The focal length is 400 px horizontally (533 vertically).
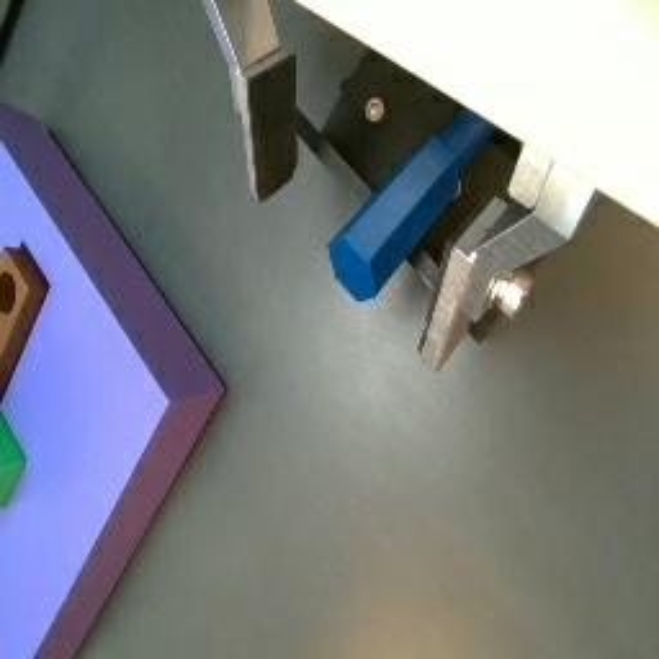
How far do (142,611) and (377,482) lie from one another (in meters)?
0.19

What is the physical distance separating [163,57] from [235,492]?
224 millimetres

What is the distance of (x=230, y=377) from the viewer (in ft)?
0.84

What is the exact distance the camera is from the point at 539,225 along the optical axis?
9.1cm

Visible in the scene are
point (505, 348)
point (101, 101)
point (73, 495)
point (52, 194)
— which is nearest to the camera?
point (505, 348)

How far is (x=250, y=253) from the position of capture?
249 millimetres

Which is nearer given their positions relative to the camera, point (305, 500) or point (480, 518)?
point (480, 518)

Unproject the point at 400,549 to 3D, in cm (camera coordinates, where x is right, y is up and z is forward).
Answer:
(4.2, -8.8, 21.7)

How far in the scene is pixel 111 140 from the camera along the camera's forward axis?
0.953 feet

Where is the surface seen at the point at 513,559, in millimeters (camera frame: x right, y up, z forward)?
(94, -84, 197)

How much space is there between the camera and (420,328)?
212 millimetres

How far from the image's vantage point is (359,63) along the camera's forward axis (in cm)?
22.3

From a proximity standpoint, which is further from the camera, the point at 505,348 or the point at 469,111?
the point at 505,348

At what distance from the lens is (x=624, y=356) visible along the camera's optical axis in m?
0.18

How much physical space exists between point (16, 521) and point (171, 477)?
0.311ft

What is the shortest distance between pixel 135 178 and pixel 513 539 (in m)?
0.29

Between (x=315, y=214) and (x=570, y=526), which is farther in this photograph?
(x=315, y=214)

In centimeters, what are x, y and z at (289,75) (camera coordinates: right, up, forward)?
(-1.2, 7.1, 14.8)

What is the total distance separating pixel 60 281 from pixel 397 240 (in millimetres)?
202

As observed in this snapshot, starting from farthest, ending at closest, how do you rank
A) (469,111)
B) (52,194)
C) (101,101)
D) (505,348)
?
(101,101)
(52,194)
(505,348)
(469,111)

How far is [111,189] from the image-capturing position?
11.45 inches

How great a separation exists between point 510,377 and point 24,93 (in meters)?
0.39

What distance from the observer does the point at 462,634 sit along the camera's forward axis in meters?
0.20
